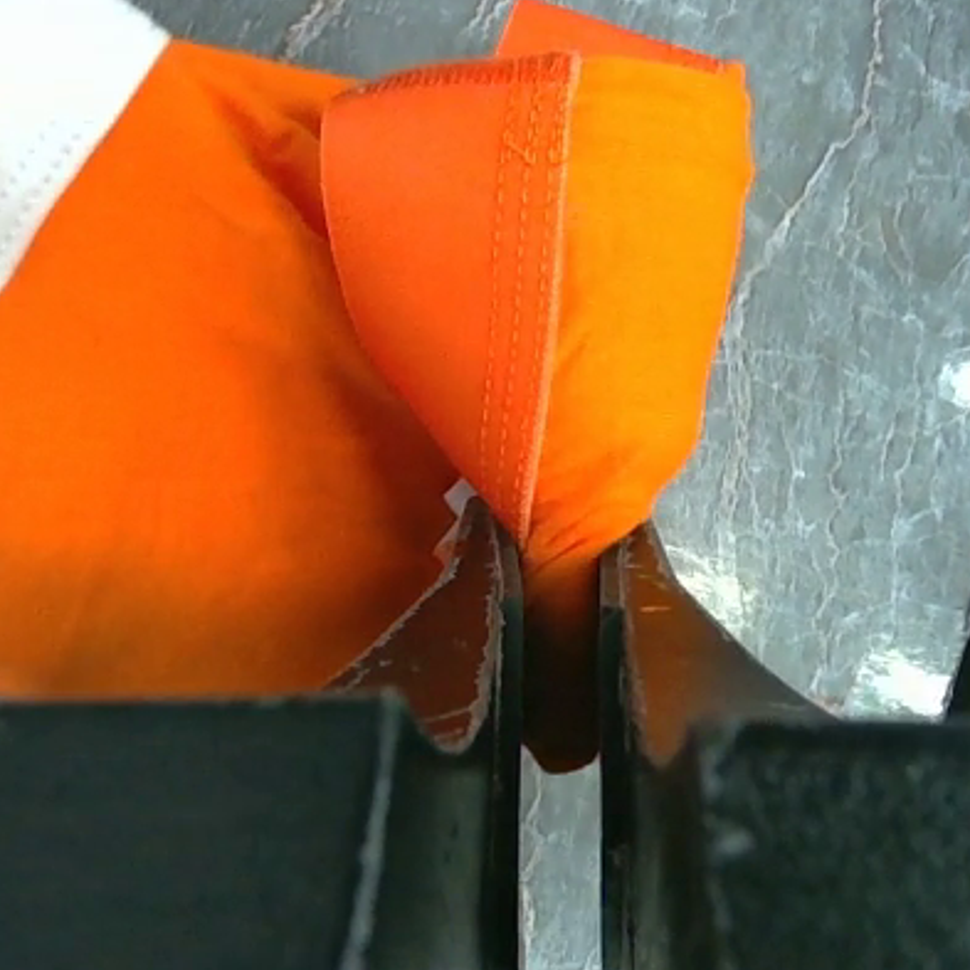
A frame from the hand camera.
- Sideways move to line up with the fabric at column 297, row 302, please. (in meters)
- 0.036 meters to the left
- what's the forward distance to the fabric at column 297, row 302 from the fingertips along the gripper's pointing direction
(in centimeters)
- Around 1.2 centimeters
